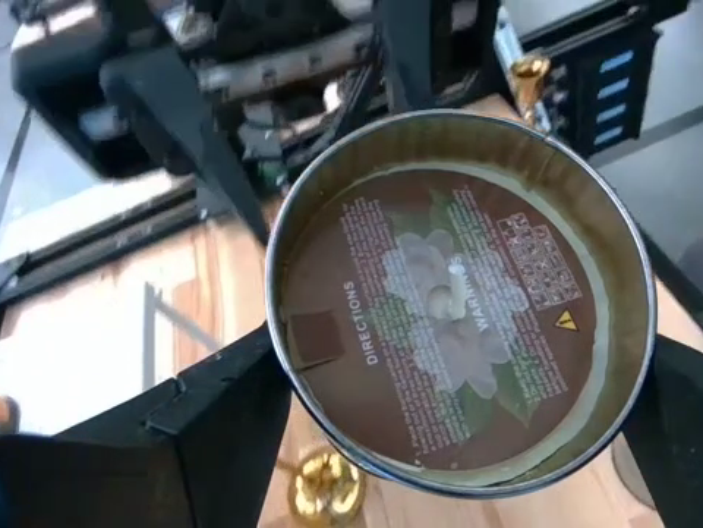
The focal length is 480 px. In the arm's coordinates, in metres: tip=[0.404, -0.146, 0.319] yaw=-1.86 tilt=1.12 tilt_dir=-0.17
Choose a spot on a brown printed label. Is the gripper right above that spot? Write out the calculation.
Brown printed label: at (441, 314)
Spot straight below the gripper: (452, 351)
Error right in the picture ≈ 0.001 m
Error up in the picture ≈ 0.000 m
Picture right, in the arm's axes = (cos(yaw), sin(yaw)) = (cos(-1.86), sin(-1.86)) = (-0.285, -0.958)
Picture up, in the arm's axes = (-sin(yaw), cos(yaw)) = (0.958, -0.285)
Move = error right × picture right + error up × picture up = 0.001 × (-0.285, -0.958) + 0.000 × (0.958, -0.285) = (0.000, -0.001) m
Target = tip + move = (0.404, -0.146) + (0.000, -0.001) = (0.404, -0.147) m
Length of the move = √(0.000² + (-0.001)²) = 0.001 m
Lined up (within 0.02 m)? 0.001 < 0.02, so yes
